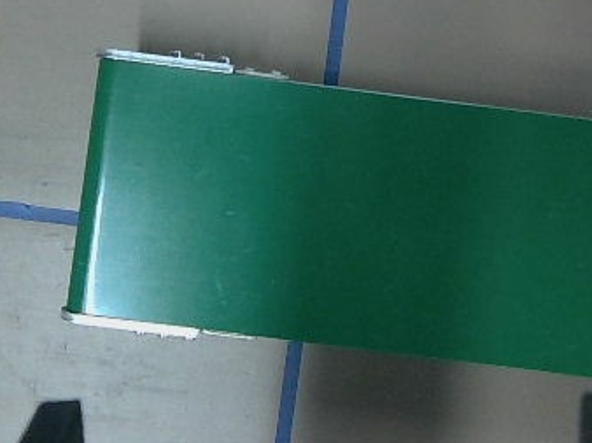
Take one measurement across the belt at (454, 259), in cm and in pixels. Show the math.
True size ≈ 14.8 cm
Edges: (441, 358), (475, 105)
Size in pixels = √((475 − 441)² + (358 − 105)²) = 255 px
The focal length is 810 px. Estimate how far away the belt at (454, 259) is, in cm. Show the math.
Depth = focal length × true size / size in pixels = 810 × 14.8 / 255 = 47.0 cm
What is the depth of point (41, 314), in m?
0.541
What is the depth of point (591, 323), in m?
0.468
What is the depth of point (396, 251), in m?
0.470
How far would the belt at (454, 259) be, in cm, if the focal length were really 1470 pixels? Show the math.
Depth = focal length × true size / size in pixels = 1470 × 14.8 / 255 = 85.3 cm
